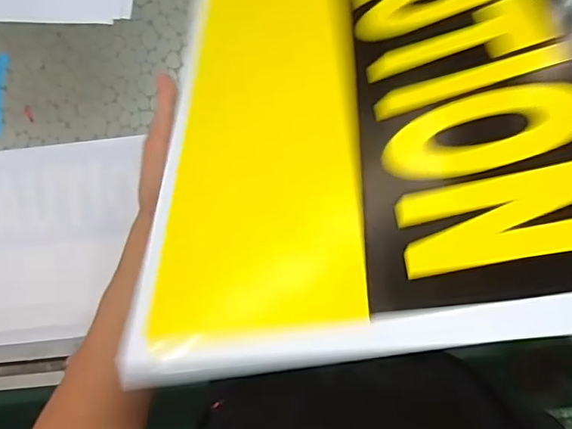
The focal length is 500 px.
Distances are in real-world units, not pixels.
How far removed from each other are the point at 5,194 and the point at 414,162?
1.933 ft

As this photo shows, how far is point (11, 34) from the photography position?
64.2cm

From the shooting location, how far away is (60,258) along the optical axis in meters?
0.650

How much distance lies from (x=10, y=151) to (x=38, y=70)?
0.118m

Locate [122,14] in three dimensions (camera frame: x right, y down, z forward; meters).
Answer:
(-0.225, -0.274, 0.646)

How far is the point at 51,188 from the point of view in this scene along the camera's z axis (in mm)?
644

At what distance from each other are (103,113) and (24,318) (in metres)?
0.296

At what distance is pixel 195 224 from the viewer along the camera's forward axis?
292 mm

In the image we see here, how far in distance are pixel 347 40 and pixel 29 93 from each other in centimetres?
51.6

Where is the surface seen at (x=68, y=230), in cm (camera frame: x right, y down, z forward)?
(-29.6, 2.1, 64.7)

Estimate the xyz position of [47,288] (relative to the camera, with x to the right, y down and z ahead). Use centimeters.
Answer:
(-32.6, 9.9, 65.0)

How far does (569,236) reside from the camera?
0.657 feet

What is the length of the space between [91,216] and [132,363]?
0.453m

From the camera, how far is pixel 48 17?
0.641 meters

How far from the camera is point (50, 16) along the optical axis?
641 mm

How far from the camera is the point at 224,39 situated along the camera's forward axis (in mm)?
367

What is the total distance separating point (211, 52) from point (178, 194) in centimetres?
12.5

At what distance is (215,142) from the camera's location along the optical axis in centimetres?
32.7
